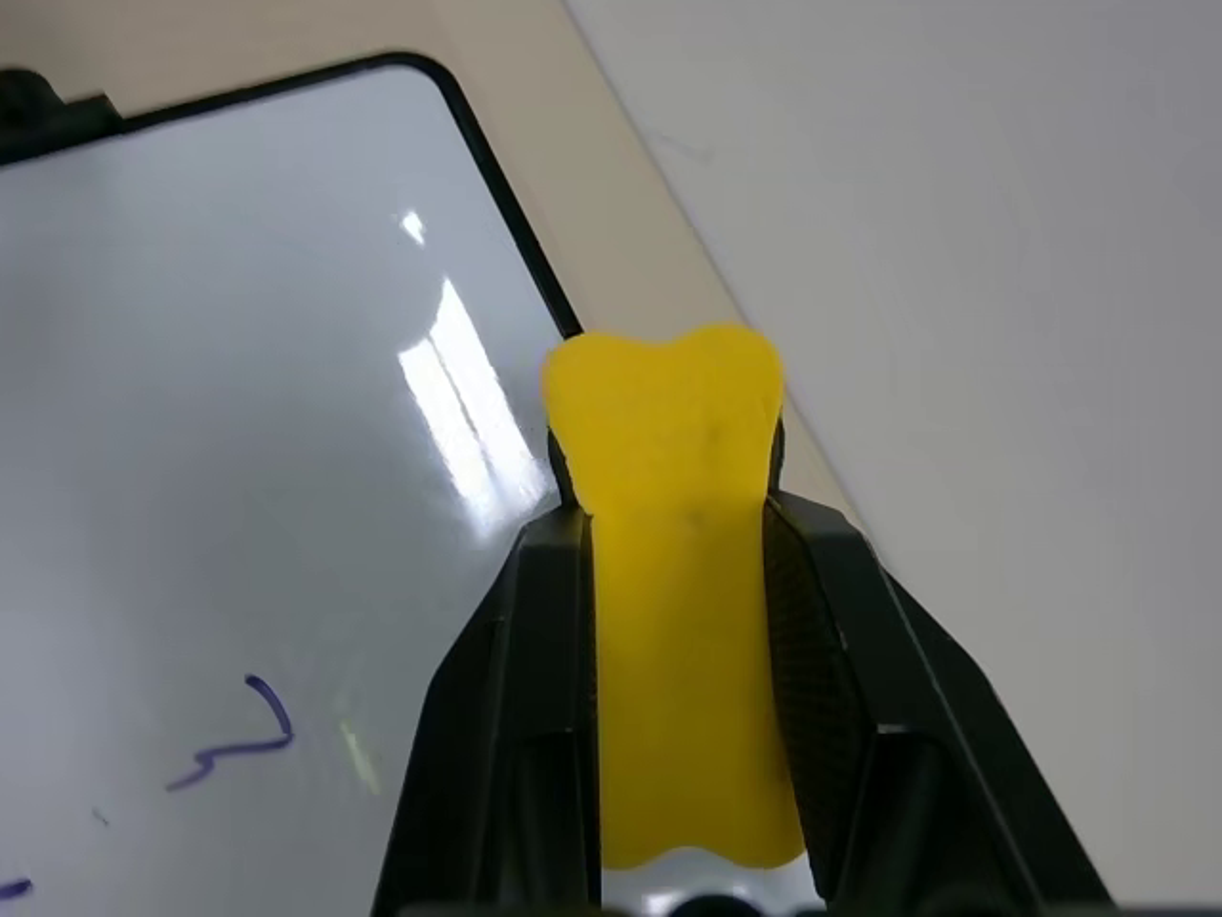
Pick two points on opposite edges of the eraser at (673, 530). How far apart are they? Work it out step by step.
Actual size ≈ 6.3 cm
Edge pixels: (659, 343), (699, 848)
Size in the image = √((699 - 659)² + (848 - 343)²) = 507 px
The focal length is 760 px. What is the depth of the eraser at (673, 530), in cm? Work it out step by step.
Distance from the camera = focal length × actual size / size in the image = 760 × 6.3 / 507 = 9.4 cm
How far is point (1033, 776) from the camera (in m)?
0.060
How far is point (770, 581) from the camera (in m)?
0.088
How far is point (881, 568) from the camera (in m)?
0.074
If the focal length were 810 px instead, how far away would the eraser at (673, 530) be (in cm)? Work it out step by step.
Distance from the camera = focal length × actual size / size in the image = 810 × 6.3 / 507 = 10.1 cm
